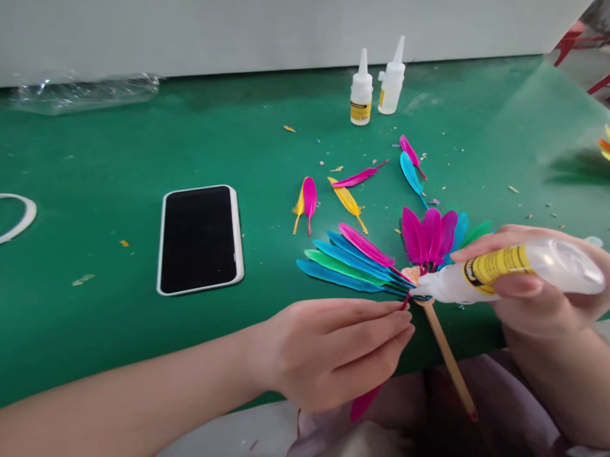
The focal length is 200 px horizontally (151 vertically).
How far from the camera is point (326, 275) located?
0.192 m

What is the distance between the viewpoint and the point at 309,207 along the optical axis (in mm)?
246

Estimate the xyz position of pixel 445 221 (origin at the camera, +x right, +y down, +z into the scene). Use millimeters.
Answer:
(148, -10, 183)

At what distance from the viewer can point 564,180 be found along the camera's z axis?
0.192m

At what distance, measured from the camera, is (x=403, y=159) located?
0.819 feet

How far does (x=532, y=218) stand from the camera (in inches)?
7.14

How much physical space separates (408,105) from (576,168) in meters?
0.284

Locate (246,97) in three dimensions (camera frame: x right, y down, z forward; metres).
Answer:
(-0.090, -0.288, 0.369)

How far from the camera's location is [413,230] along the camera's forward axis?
19.4cm

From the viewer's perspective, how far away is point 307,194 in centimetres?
25.4

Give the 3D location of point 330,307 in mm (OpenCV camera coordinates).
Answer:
(17, 68, 128)

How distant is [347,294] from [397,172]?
0.210m

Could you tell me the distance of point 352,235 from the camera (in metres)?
0.203

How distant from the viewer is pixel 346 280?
188mm

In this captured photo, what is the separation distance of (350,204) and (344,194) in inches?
0.76
